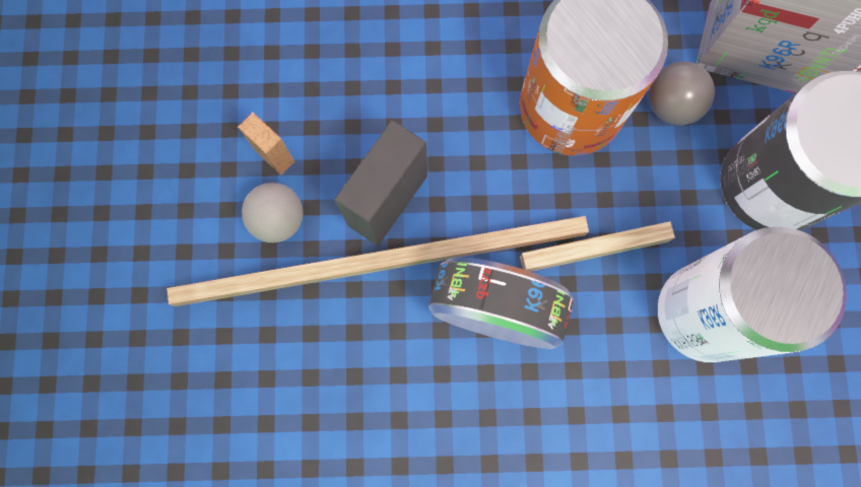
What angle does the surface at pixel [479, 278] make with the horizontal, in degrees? 24
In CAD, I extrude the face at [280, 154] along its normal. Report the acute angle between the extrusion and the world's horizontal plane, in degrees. 0
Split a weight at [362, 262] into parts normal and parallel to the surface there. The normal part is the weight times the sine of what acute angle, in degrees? 90
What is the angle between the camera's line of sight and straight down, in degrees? 11
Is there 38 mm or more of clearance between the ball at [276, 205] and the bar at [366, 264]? Nope.
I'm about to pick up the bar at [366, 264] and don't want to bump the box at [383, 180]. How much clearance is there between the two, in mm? 6
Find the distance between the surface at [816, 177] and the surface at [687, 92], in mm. 111
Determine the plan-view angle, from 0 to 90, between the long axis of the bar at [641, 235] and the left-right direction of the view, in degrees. 12
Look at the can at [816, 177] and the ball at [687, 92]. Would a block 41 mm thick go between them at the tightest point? Nope.
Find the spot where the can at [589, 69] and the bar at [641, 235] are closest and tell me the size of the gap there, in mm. 60
